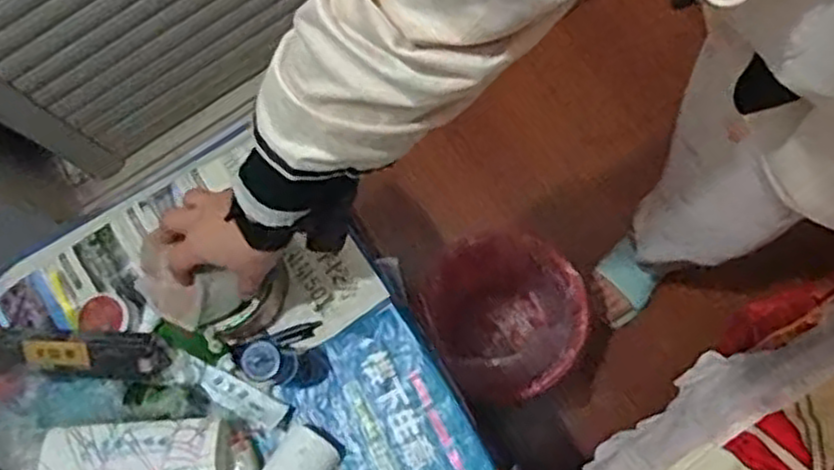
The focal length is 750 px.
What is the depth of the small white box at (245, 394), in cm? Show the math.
Edges: (200, 376), (283, 421)
Actual size ≈ 8.9 cm
Size in pixels = √((283 - 200)² + (421 - 376)²) = 94 px
Depth = focal length · actual size / size in pixels = 750 · 8.9 / 94 = 71.0 cm
